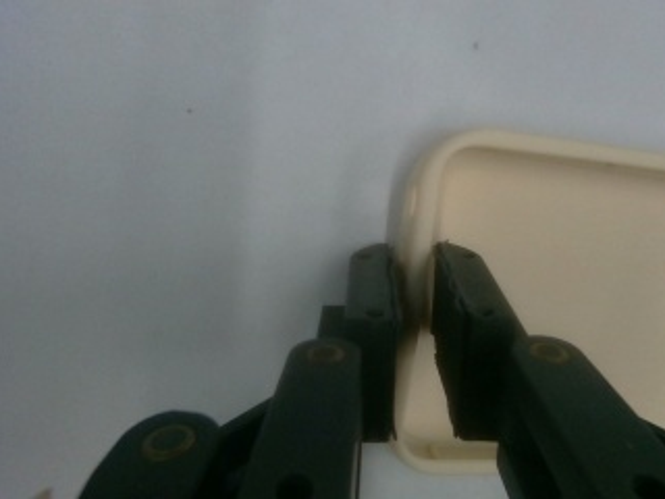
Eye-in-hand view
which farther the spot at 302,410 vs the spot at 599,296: the spot at 599,296
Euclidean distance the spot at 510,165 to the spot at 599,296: 45mm
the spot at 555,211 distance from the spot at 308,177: 64mm
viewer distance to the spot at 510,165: 108mm
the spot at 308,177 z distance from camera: 105mm
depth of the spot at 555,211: 112mm
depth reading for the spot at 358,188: 107mm
